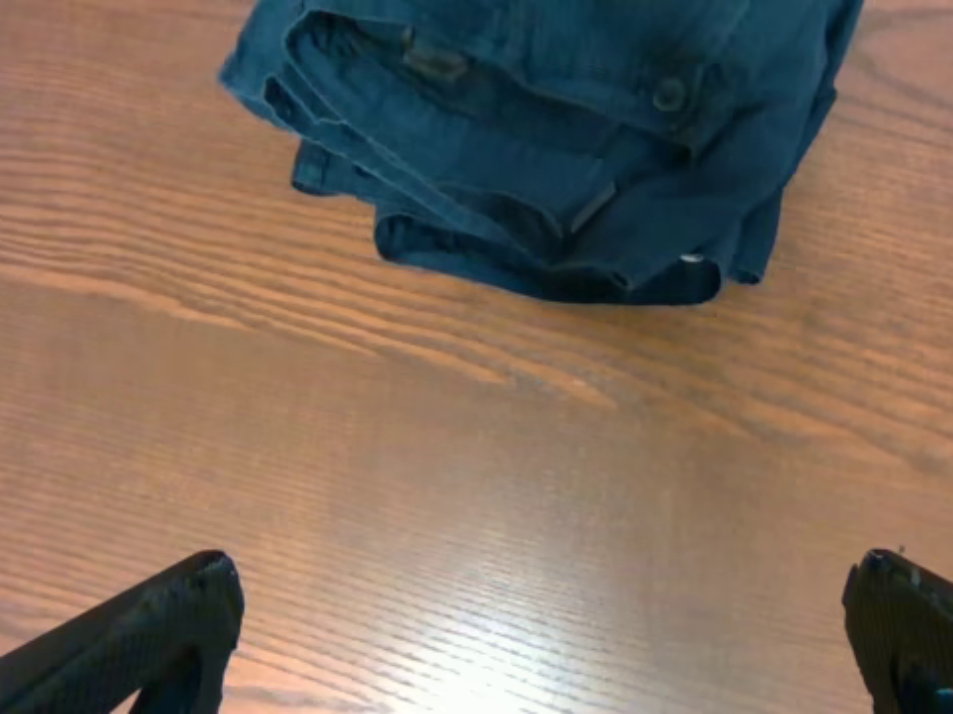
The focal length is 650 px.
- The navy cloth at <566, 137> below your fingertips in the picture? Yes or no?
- No.
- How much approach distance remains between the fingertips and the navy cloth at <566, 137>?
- Something like 263 mm.
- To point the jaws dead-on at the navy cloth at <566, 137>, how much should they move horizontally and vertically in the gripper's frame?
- It's 10 mm to the right and 29 mm up.
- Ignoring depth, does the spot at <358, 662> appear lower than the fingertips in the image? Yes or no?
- Yes.
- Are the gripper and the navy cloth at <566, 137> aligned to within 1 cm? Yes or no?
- no
